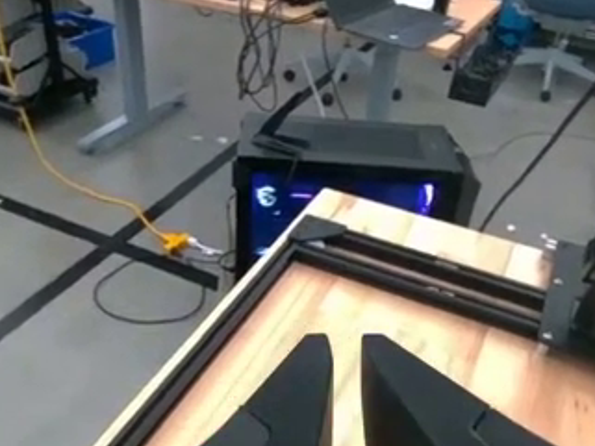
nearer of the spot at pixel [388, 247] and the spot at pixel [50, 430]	spot at pixel [388, 247]
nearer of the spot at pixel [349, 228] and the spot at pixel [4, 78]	spot at pixel [349, 228]
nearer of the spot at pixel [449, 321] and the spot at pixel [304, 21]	spot at pixel [449, 321]
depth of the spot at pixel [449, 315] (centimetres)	69.9
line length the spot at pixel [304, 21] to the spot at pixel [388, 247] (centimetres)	132.0
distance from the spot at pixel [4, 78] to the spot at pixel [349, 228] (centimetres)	257.9
